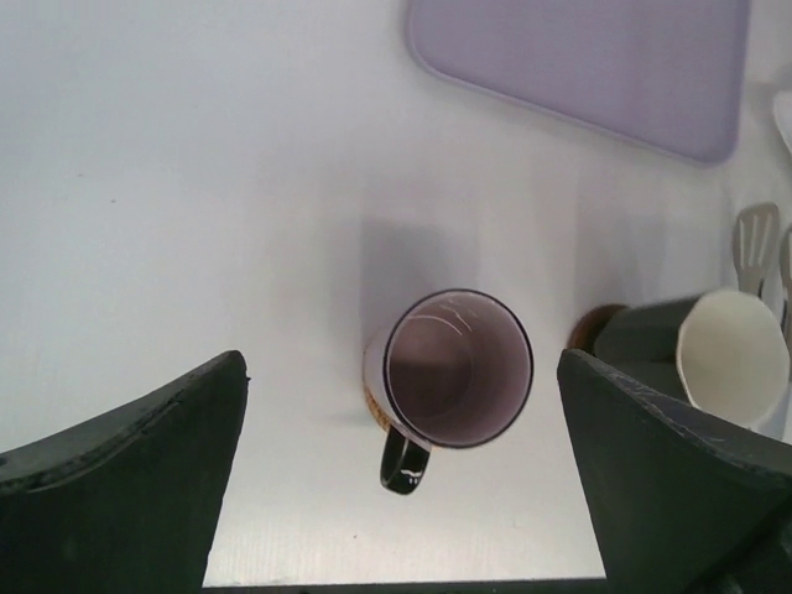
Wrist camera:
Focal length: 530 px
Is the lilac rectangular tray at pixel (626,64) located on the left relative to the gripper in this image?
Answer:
No.
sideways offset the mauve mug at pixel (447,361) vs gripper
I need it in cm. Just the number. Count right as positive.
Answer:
+3.0
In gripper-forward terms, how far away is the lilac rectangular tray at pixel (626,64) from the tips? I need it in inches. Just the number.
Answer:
14.3
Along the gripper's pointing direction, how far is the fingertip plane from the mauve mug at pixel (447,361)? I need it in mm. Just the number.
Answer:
127
